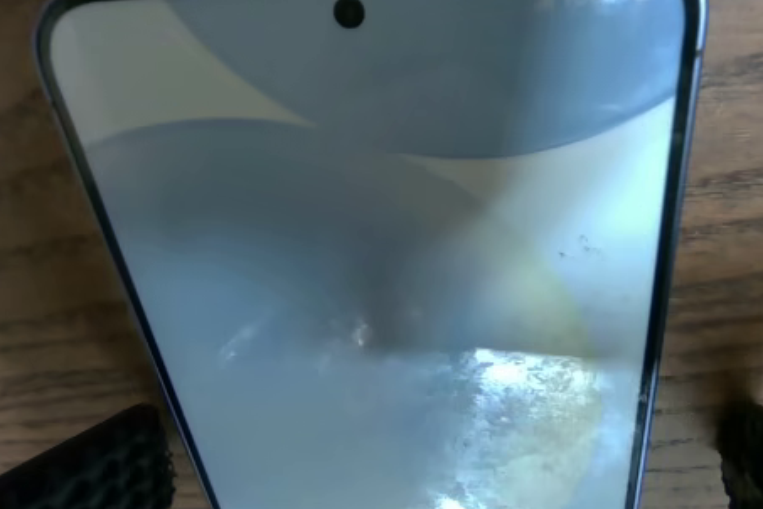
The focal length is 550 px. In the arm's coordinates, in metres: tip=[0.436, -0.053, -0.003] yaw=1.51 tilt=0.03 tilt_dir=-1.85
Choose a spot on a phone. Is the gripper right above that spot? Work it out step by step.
Phone: at (376, 130)
Where the gripper would land: (422, 435)
Gap right in the picture: about -0.005 m
Gap up in the picture: about 0.056 m
Picture right, in the arm's axes = (cos(yaw), sin(yaw)) = (cos(1.51), sin(1.51)) = (0.061, 0.998)
Picture up, in the arm's axes = (-sin(yaw), cos(yaw)) = (-0.998, 0.061)
Move = gap right * picture right + gap up * picture up = -0.005 * (0.061, 0.998) + 0.056 * (-0.998, 0.061) = (-0.056, -0.002) m
Goal = tip + move = (0.436, -0.053) + (-0.056, -0.002) = (0.380, -0.055) m
Distance to move = sqrt((-0.056)^2 + (-0.002)^2) = 0.056 m
Lined up (within 0.02 m)? 0.056 >= 0.02, so no
